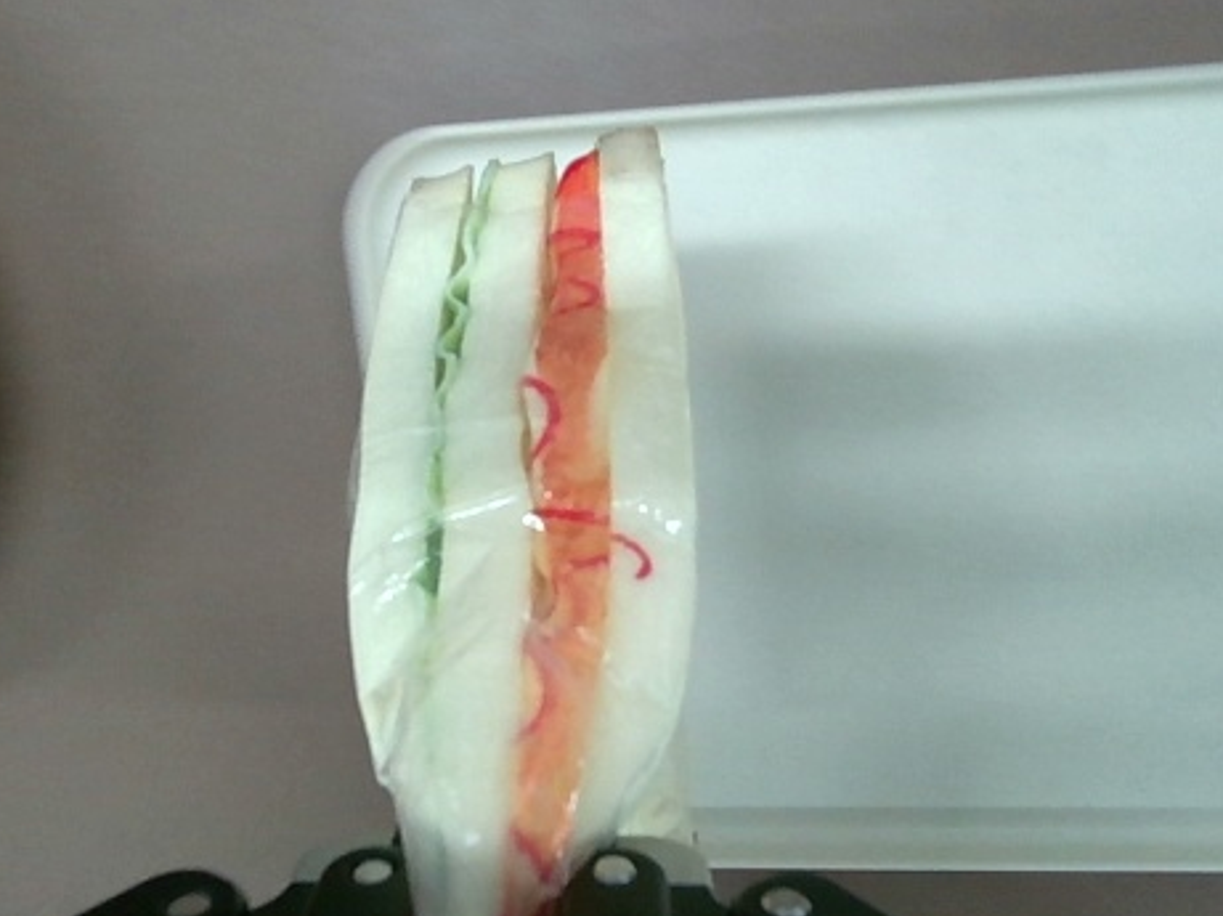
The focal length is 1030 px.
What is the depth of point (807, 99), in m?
0.309
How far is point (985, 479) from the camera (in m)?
0.334
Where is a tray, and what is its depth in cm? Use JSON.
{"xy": [1073, 476], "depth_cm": 33.1}
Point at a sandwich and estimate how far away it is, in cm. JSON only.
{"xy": [521, 529], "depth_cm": 13.2}
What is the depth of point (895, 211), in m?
0.315
